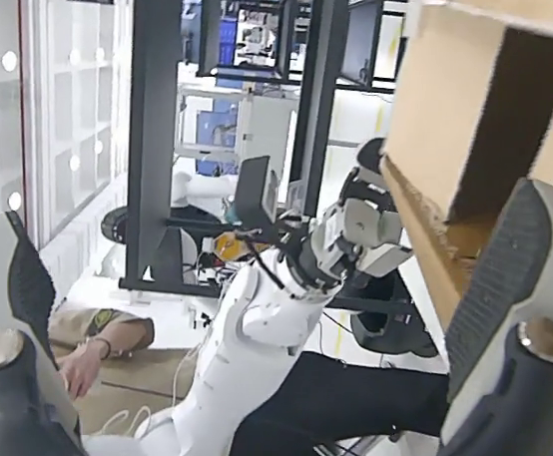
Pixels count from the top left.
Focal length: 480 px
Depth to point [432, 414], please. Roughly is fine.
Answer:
approx. 105 cm
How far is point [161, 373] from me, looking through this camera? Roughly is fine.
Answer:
approx. 113 cm
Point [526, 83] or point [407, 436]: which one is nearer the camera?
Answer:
point [526, 83]
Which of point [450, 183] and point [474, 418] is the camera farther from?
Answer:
point [450, 183]
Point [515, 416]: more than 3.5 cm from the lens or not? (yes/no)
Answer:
yes
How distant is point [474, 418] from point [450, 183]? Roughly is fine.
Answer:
approx. 23 cm
